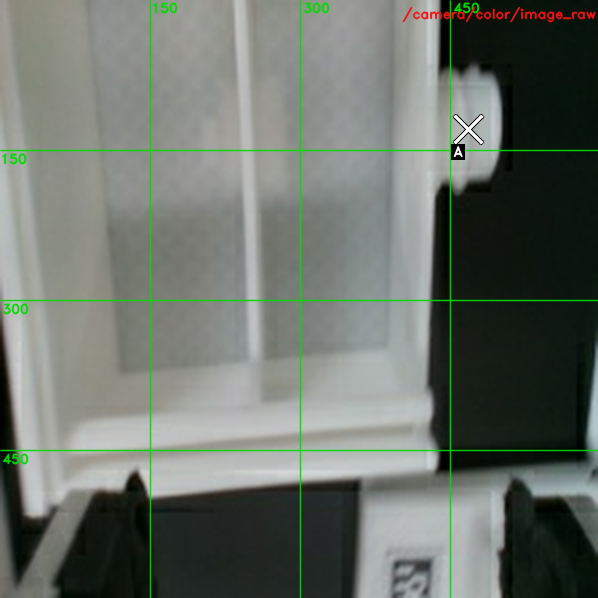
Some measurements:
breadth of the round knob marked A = 2 cm.
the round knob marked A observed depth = 15 cm.
